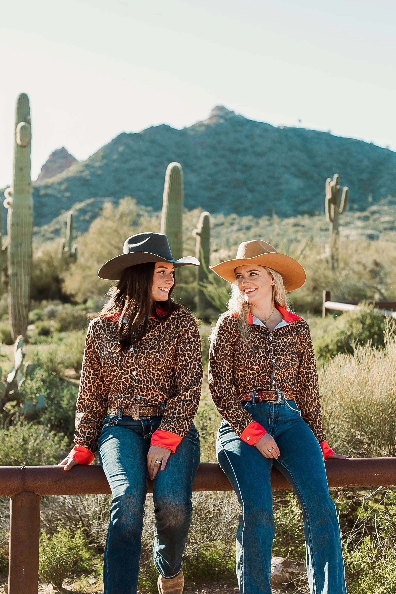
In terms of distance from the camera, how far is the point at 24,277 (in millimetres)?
14044

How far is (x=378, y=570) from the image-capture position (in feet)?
11.1

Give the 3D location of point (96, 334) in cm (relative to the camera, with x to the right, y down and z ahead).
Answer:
(-48, 18, 302)

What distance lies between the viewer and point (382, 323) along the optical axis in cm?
816

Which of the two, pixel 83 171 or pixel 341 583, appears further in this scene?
pixel 83 171

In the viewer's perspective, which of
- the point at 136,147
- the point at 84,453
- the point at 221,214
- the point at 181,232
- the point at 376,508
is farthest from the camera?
the point at 136,147

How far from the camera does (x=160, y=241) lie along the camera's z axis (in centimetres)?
321

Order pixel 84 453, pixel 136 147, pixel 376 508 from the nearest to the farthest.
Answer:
pixel 84 453, pixel 376 508, pixel 136 147

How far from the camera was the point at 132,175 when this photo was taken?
6032cm

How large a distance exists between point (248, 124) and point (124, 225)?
5084cm

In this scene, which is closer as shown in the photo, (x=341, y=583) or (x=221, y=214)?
(x=341, y=583)

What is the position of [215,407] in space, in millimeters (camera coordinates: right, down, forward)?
(146, 919, 5238)

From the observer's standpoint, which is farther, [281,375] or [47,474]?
[281,375]

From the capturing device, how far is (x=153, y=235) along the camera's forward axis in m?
3.17

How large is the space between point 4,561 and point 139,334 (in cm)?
236

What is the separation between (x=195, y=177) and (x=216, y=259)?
40.3 meters

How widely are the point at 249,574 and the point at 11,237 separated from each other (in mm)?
12792

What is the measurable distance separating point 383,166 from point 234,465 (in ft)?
220

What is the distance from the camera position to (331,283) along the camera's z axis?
17.1 meters

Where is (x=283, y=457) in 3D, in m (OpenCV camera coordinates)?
(0.37, 0.69, 2.71)

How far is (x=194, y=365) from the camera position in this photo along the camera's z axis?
2944 millimetres

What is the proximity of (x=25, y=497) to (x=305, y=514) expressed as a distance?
1.10 m

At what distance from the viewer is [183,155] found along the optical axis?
65137 mm
